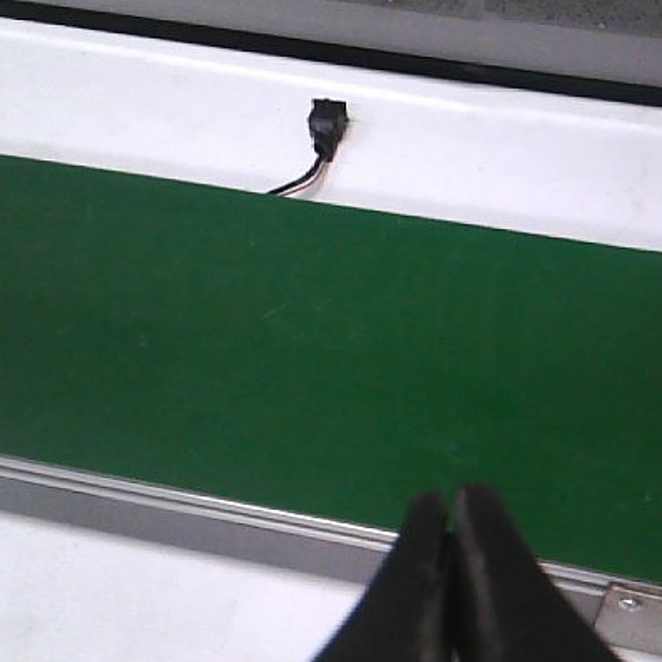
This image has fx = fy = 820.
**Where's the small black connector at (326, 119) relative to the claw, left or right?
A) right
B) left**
B)

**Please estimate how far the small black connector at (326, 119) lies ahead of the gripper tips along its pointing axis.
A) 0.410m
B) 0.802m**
A)

